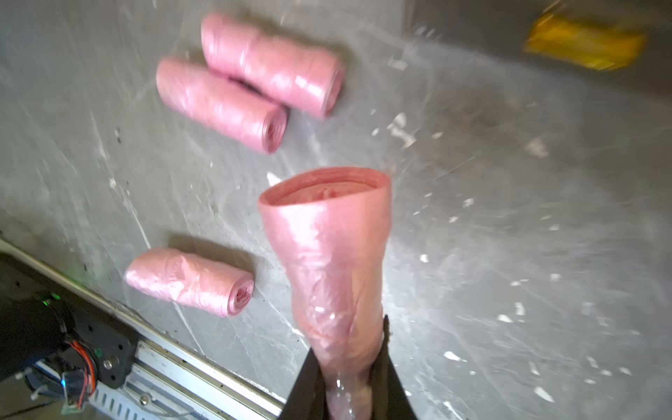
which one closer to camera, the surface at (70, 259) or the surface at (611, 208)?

the surface at (611, 208)

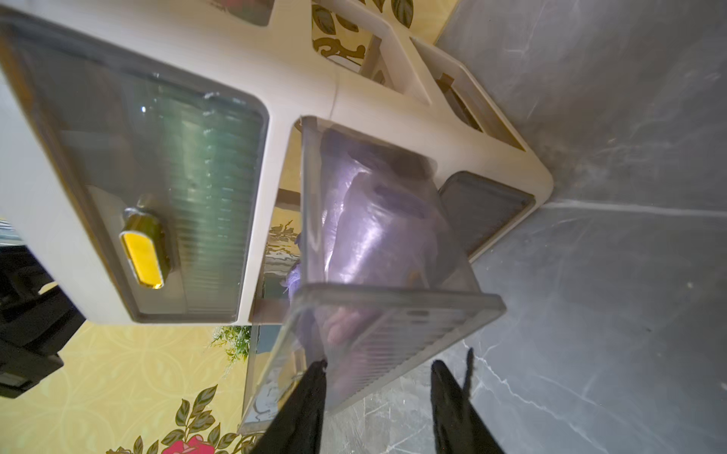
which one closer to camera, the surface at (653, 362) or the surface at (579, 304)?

the surface at (653, 362)

